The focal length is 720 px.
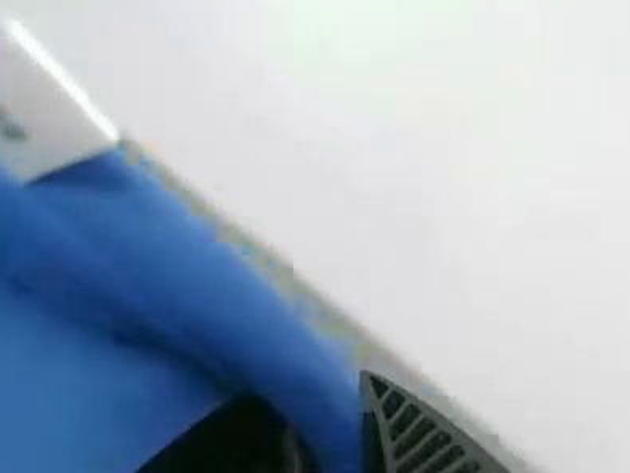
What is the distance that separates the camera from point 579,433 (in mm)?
627

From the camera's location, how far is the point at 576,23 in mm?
521

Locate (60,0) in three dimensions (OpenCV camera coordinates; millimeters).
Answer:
(-190, -176, 576)

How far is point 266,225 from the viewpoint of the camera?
61.9cm

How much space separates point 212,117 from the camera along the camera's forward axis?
59.6 cm

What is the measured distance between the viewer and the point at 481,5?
1.739 feet

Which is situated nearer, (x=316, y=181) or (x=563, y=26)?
(x=563, y=26)

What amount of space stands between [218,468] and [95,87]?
52.7cm

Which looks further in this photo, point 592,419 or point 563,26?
point 592,419

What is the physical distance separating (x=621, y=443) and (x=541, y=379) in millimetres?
95

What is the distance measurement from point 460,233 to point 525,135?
95 mm

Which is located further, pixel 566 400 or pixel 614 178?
pixel 566 400

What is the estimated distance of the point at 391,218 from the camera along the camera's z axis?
59.9 centimetres

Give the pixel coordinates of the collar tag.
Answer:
(15, 116)

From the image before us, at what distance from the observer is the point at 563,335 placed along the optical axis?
59.8 centimetres

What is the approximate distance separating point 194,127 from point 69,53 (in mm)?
107

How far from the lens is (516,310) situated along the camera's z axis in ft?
1.97

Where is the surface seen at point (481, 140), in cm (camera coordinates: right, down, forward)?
(13.1, -7.6, 56.0)
